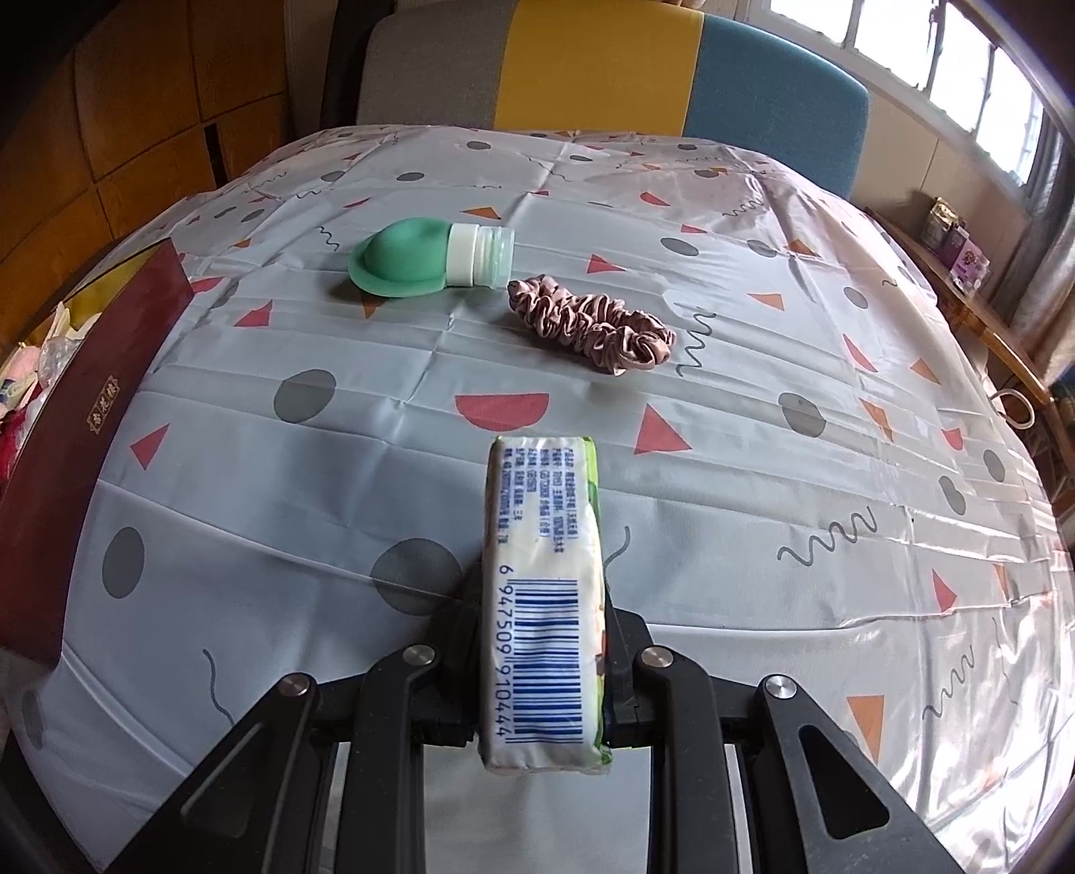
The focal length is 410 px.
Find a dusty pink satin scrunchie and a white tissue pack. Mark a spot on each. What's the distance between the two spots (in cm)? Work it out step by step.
Dusty pink satin scrunchie: at (592, 323), depth ≈ 18.5 cm
White tissue pack: at (544, 619), depth ≈ 7.7 cm
Gap across the image ≈ 10.1 cm
Depth gap = 18.5 - 7.7 = 10.8 cm
Distance = √(gap across the image² + depth gap²) = √(10.1² + 10.8²) = 14.8 cm
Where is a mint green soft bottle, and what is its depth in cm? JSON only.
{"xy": [410, 259], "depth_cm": 18.3}
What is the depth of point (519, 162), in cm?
38.9
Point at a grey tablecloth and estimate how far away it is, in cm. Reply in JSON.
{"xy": [605, 417], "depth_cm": 16.9}
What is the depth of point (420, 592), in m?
0.122
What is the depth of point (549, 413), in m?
0.167
